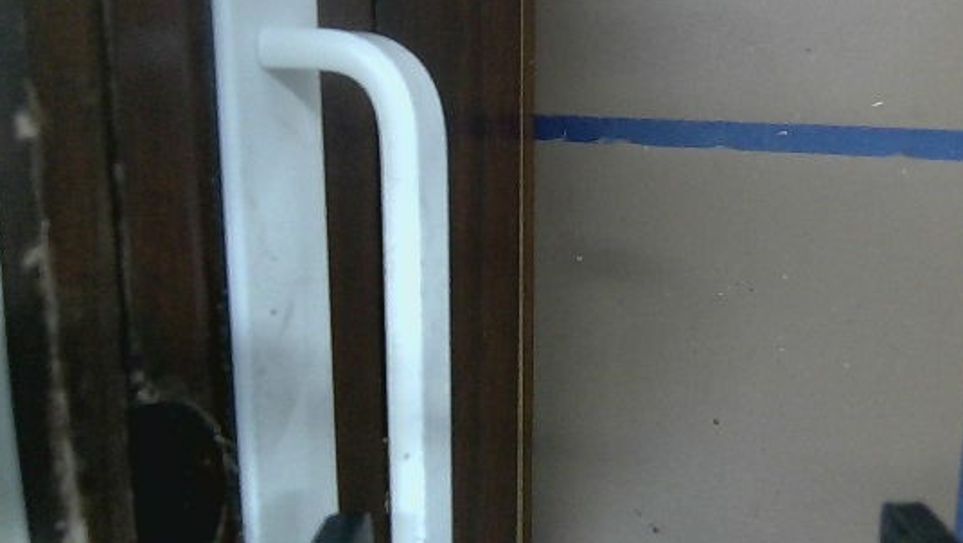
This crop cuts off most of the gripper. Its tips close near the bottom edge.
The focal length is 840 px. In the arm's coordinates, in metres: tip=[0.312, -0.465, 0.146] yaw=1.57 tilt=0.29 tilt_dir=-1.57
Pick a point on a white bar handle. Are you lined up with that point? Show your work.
White bar handle: pixel (273, 54)
Spot straight below the gripper: (712, 341)
Error right in the picture: about -0.056 m
Error up in the picture: about 0.090 m
Picture right, in the arm's axes = (cos(yaw), sin(yaw)) = (cos(1.57), sin(1.57)) = (0.001, 1.000)
Picture up, in the arm's axes = (-sin(yaw), cos(yaw)) = (-1.000, 0.001)
Move = error right * picture right + error up * picture up = -0.056 * (0.001, 1.000) + 0.090 * (-1.000, 0.001) = (-0.090, -0.056) m
New position = tip + move = (0.312, -0.465) + (-0.090, -0.056) = (0.222, -0.521) m
Length of the move = sqrt((-0.090)^2 + (-0.056)^2) = 0.106 m
Lined up (within 0.02 m)? 0.106 >= 0.02, so no
